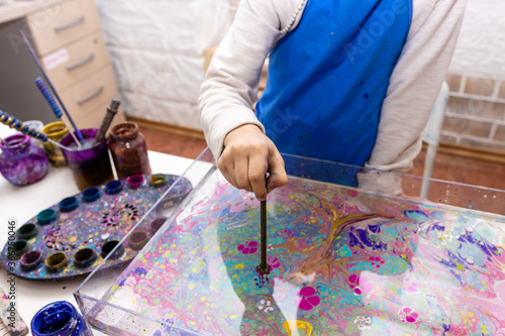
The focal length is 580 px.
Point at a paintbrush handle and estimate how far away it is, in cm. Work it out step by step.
Position in the image: (52, 86)
Opposite edges: (20, 30), (83, 142)
Size in the image = sqrt((83 - 20)^2 + (142 - 30)^2) = 129 px
Physical size: about 21.0 cm
Distance = focal length * physical size / size in the image = 580 * 21.0 / 129 = 94.4 cm
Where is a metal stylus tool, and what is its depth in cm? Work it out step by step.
Position in the image: (264, 241)
Opposite edges: (263, 274), (265, 200)
Size in the image = sqrt((265 - 263)^2 + (274 - 200)^2) = 74 px
Physical size: about 9.5 cm
Distance = focal length * physical size / size in the image = 580 * 9.5 / 74 = 74.5 cm
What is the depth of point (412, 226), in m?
0.79
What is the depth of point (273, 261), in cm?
74.6
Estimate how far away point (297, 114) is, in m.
0.91
